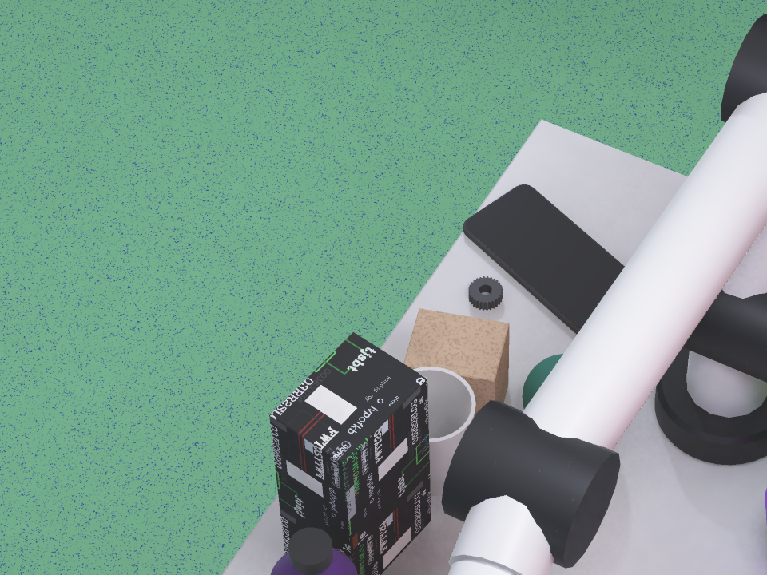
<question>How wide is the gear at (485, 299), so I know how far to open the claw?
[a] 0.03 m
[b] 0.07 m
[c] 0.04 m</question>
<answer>a</answer>
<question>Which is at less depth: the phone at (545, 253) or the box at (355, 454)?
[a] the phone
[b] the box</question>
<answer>b</answer>
